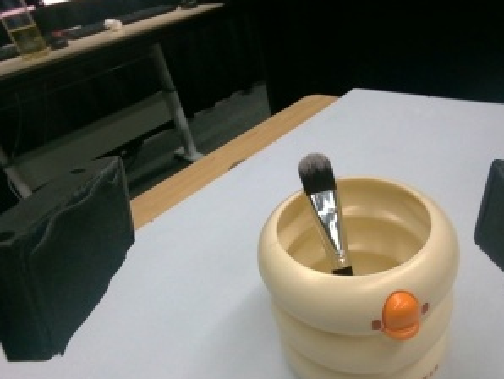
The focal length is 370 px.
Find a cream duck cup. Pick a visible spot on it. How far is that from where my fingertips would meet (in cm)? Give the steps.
Where the fingertips would meet: at (310, 194), depth ≈ 11.2 cm
Cream duck cup: at (359, 278), depth ≈ 15.9 cm
Forward = object depth - fingertip depth = 15.9 - 11.2 = 4.7 cm
Right of the fingertips ≈ 2.6 cm
Down from the fingertips ≈ 3.7 cm
Straight-line distance = √(forward² + right² + down²) = √(4.7² + 2.6² + 3.7²) = 6.5 cm
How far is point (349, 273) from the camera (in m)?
0.208
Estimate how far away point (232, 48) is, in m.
2.510
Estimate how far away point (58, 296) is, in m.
0.067
